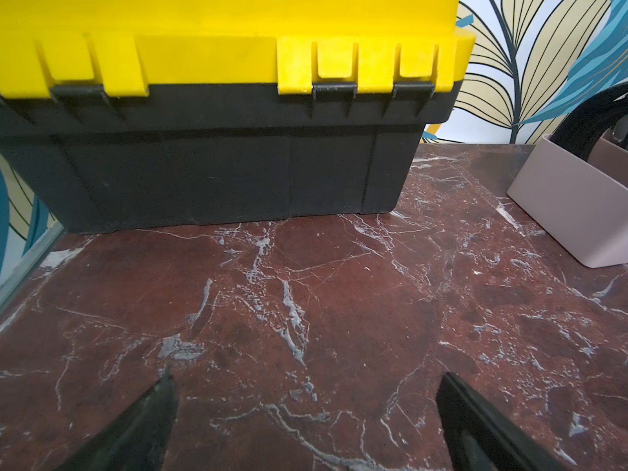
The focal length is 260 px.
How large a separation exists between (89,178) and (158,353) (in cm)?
14.3

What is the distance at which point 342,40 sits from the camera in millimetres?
162

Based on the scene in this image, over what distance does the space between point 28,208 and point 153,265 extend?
7.80 inches

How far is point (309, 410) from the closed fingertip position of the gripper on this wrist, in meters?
0.087

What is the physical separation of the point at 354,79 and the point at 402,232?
15.4cm

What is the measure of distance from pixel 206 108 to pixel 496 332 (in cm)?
26.2

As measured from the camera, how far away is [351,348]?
0.633 ft

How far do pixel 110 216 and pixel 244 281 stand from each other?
0.456 feet

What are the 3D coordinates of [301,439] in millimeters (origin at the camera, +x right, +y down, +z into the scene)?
(-7, 112, 155)

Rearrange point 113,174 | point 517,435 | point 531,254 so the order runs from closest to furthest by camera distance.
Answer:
point 517,435 → point 113,174 → point 531,254

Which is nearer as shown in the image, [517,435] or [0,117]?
[517,435]

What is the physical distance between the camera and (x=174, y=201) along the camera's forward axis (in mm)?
238

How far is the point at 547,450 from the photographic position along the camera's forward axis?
0.522 ft

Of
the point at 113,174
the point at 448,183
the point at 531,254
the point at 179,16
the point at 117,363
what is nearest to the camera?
the point at 179,16

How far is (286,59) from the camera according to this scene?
160 mm

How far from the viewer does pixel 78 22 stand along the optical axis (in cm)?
13.8

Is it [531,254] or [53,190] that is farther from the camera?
[531,254]

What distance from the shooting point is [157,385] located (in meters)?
0.085

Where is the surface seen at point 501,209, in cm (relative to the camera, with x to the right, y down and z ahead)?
(21.8, -2.9, 31.3)

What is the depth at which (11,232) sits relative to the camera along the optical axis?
272mm

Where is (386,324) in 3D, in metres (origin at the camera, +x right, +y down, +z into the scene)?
(0.056, 0.064, 0.206)

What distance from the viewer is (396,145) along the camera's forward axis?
229 millimetres

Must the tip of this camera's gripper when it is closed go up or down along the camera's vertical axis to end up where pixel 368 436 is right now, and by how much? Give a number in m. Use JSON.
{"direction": "down", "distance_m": 0.062}

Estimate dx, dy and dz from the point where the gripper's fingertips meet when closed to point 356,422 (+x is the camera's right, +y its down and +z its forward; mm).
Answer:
(28, 57, 67)

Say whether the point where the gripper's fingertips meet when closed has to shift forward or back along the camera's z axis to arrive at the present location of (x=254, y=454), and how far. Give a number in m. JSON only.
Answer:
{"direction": "forward", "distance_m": 0.054}

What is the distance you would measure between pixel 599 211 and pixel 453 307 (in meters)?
0.160

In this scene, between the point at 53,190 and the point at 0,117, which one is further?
the point at 53,190
